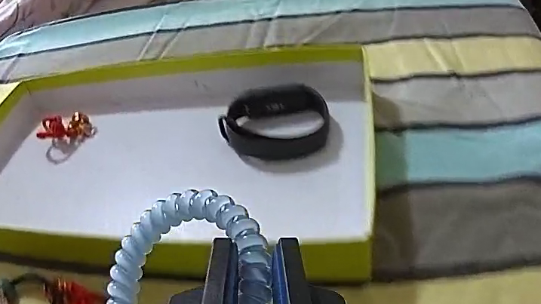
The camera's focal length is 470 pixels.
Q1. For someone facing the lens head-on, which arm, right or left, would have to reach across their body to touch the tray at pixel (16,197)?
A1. left

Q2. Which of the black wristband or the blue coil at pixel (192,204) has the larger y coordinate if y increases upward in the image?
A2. the black wristband

